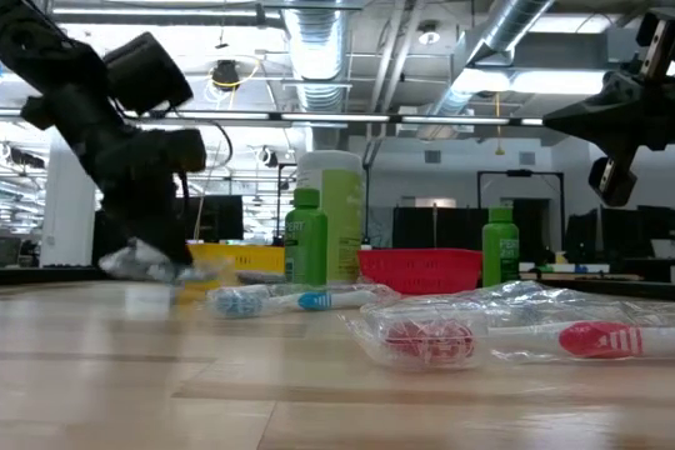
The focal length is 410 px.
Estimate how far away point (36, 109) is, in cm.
39.1
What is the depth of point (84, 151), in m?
0.378
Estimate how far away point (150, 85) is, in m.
0.404
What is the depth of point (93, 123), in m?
0.385
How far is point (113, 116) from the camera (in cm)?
39.8
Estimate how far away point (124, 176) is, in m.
0.354
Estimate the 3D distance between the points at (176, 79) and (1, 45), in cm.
15.4
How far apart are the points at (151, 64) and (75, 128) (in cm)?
9.4
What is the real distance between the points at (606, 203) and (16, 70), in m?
0.602
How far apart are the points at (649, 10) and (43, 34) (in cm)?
54.7
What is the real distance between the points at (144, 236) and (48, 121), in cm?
16.1
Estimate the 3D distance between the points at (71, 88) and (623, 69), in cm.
56.2
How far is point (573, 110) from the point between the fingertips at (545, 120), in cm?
2.5
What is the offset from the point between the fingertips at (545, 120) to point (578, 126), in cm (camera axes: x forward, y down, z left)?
-1.3, 0.9, -2.5
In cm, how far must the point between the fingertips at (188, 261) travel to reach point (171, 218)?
4.6
